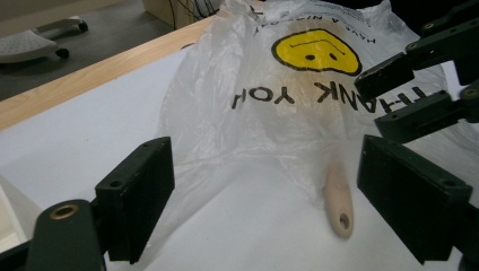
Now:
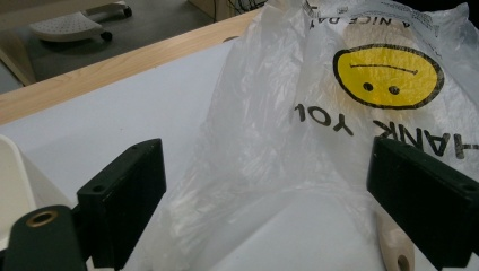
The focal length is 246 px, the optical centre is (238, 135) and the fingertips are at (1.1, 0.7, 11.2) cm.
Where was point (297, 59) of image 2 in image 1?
[238, 55]
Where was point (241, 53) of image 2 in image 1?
[194, 59]
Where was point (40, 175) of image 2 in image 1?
[15, 190]
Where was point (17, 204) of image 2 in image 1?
out of view
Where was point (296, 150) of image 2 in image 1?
[242, 128]
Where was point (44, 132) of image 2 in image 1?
[8, 151]
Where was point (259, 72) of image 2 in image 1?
[207, 72]
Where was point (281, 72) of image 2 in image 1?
[224, 68]
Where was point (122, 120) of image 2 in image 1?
[87, 131]
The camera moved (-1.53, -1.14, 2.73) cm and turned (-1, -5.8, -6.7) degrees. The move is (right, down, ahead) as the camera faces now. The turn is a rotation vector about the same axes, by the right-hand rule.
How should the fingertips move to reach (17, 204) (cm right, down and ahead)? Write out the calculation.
Same point in image 1: out of view, so can't triangulate
Estimated depth: about 17.5 cm
Right of the camera: about -15.9 cm
Down from the camera: about 5.0 cm
From the fingertips = (right, down, depth) - fingertips = (-15.9, 5.0, 17.5) - (1.1, 0.7, 11.2) = (-17.0, 4.3, 6.3) cm
Is that point where the fingertips would close? no
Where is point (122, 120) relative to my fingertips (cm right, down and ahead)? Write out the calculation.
Same point in image 1: (87, 131)
Lens distortion: small
Corrected for the turn = (87, 131) rotated by (1, 5.8, 6.7) degrees = (121, 112)
Disparity in y = 112 - 120 = -8 px, too small to triangulate
Estimated depth: about 27.5 cm
Right of the camera = (x - centre x) * depth / focal length = (122 - 238) * 27.5 / 246 = -13.0 cm
Down from the camera = (y - centre y) * depth / focal length = (120 - 135) * 27.5 / 246 = -1.7 cm
From the fingertips = (right, down, depth) - fingertips = (-13.0, -1.7, 27.5) - (1.1, 0.7, 11.2) = (-14.1, -2.4, 16.3) cm
Is that point where the fingertips would close? no
